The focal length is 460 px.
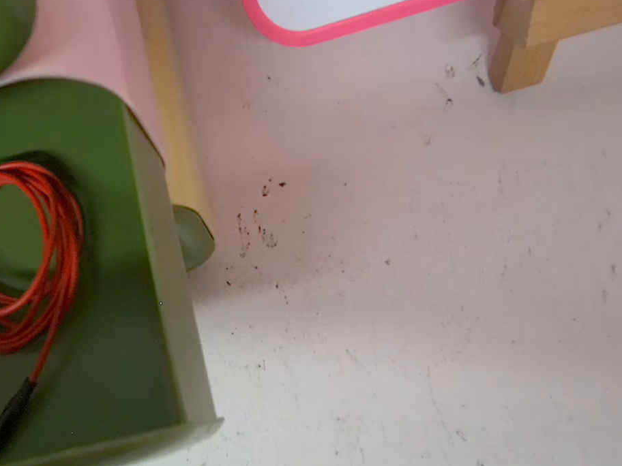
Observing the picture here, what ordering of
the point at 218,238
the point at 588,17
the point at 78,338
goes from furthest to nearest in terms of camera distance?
the point at 218,238 → the point at 588,17 → the point at 78,338

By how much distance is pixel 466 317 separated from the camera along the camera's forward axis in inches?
8.65

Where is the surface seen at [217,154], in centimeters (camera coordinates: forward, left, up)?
(24.6, 5.2, 3.9)

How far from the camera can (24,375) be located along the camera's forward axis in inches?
5.13

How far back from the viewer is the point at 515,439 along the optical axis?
20.5 cm

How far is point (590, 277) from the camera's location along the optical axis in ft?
0.736

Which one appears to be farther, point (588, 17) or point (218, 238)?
point (218, 238)

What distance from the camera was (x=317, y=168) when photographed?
0.795 ft

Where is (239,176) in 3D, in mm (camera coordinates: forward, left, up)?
(242, 40, 28)

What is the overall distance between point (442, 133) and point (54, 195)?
0.599ft

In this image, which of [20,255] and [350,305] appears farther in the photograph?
[350,305]

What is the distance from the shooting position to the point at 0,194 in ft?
0.474

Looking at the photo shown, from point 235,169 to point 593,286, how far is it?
16.5cm

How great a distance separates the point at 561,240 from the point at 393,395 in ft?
0.315

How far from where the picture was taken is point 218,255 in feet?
0.755

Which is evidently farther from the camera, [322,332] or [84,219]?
[322,332]

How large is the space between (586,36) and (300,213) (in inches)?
6.04

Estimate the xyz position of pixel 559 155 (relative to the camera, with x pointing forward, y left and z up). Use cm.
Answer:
(24.1, -10.7, 3.1)

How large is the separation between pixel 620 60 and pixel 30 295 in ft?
0.895

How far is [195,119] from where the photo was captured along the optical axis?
0.832 feet

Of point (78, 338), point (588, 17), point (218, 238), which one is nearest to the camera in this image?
point (78, 338)

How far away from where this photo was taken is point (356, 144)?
0.806 feet
